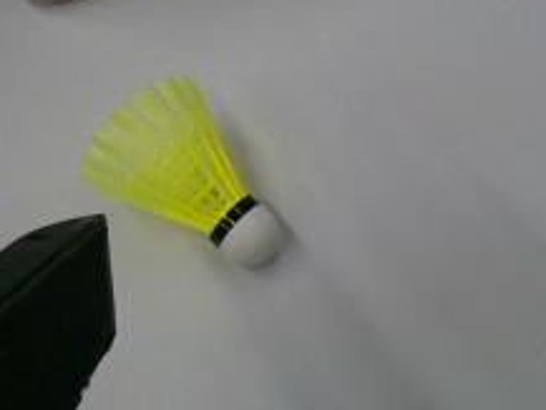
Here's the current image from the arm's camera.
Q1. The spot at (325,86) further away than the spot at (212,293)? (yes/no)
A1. yes

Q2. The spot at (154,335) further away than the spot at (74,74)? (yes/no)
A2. no

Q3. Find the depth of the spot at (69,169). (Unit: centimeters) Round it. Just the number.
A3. 28

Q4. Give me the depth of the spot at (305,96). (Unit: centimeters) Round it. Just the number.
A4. 29

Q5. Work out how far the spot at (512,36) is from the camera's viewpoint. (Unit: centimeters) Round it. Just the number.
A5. 30

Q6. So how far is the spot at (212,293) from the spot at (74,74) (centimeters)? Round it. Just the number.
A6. 16

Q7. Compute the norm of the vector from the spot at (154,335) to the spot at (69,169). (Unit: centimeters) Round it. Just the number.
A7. 10

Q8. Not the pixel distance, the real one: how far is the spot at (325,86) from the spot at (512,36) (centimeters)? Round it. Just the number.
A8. 11

